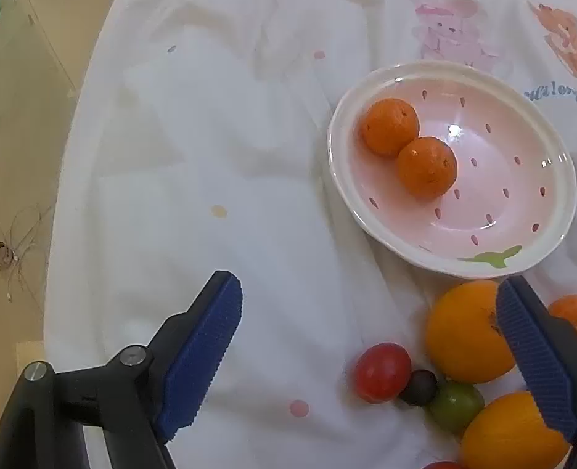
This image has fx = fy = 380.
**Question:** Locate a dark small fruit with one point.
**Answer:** (418, 388)

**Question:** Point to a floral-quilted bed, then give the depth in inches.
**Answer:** no floral-quilted bed in this image

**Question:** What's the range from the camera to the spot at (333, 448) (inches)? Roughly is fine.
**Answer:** about 7 inches

